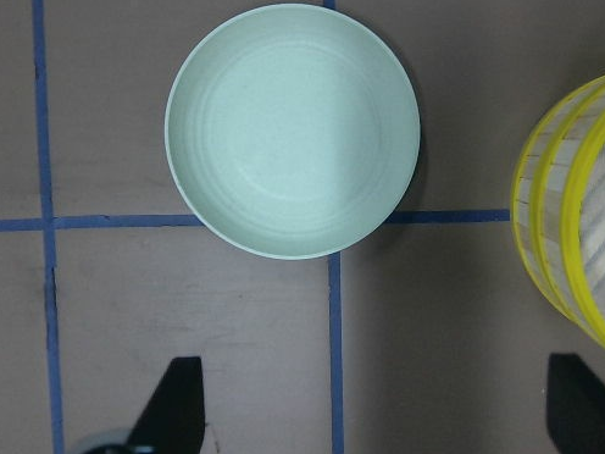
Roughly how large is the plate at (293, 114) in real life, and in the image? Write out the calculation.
Physical size ≈ 20.1 cm
Edge pixels: (292, 4), (292, 258)
Size in pixels = 258 - 4 = 254 px
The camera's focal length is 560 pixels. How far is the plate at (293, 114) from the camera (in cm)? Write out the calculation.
Distance from the camera = focal length · physical size / size in pixels = 560 · 20.1 / 254 = 44.3 cm
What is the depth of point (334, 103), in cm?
46.2
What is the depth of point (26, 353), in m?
0.49
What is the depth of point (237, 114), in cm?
46.6
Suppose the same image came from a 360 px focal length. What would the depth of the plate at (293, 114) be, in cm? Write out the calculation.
Distance from the camera = focal length · physical size / size in pixels = 360 · 20.1 / 254 = 28.5 cm
